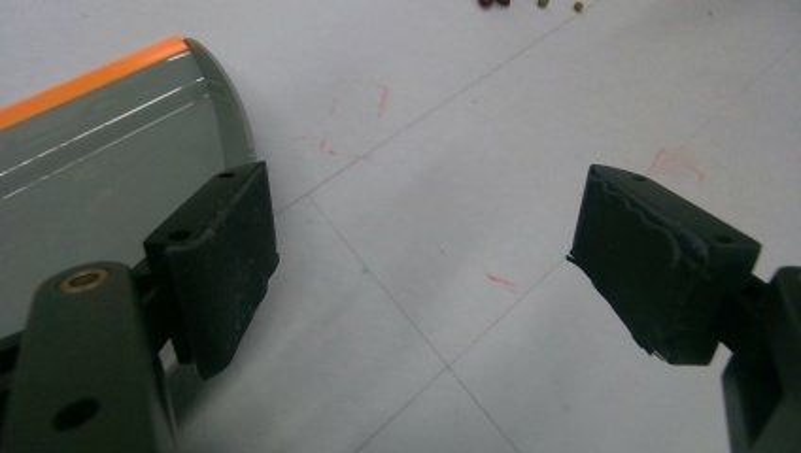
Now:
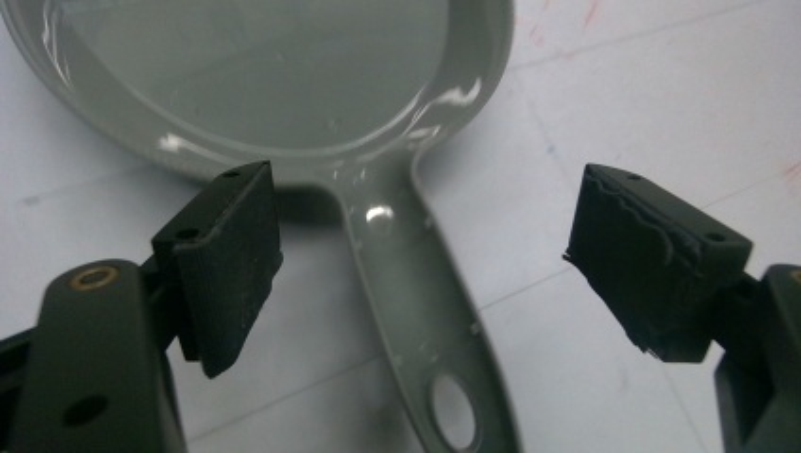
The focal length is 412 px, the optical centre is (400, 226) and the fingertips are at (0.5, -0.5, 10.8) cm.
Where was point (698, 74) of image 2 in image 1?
[511, 126]
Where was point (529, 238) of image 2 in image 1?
[360, 383]
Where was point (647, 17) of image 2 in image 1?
[443, 85]
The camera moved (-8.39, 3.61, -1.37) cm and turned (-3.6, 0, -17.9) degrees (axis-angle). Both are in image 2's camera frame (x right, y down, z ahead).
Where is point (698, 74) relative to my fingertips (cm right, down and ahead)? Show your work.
In image 1: (511, 126)
Lens distortion: small
Without the rotation = (511, 126) rotated by (3.6, 0, 17.9) degrees = (542, 138)
Shift in x = 542 − 698 = -156 px
Pixels from centre = 542 − 400 = 142 px
Depth = (focal length × move right − pixels from centre × move ahead) ÷ shift = (412 × (-8.39) − 142 × (-1.37)) ÷ (-156) = (-3456.68 − (-194.54)) ÷ (-156) = -3262.14 ÷ (-156) = 20.9 cm
Right of the camera ≈ 15.3 cm
Down from the camera ≈ -7.8 cm
From the fingertips = (right, down, depth) − fingertips = (15.3, -7.8, 20.9) − (0.5, -0.5, 10.8) = (14.8, -7.3, 10.1) cm
Is that point where the fingertips would close? no
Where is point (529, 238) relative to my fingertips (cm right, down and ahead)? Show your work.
In image 1: (360, 383)
Lens distortion: small
Without the rotation = (360, 383) rotated by (3.6, 0, 17.9) degrees = (319, 335)
Shift in x = 319 − 529 = -210 px
Pixels from centre = 319 − 400 = -81 px
Depth = (focal length × move right − pixels from centre × move ahead) ÷ shift = (412 × (-8.39) − (-81) × (-1.37)) ÷ (-210) = (-3456.68 − 110.97) ÷ (-210) = -3567.65 ÷ (-210) = 17.0 cm
Right of the camera = (x − centre x) × depth ÷ focal length = (529 − 400) × 17.0 ÷ 412 = 5.3 cm
Down from the camera = (y − centre y) × depth ÷ focal length = (238 − 226) × 17.0 ÷ 412 = 0.5 cm
From the fingertips = (right, down, depth) − fingertips = (5.3, 0.5, 17.0) − (0.5, -0.5, 10.8) = (4.8, 1.0, 6.2) cm
Is that point where the fingertips would close? no
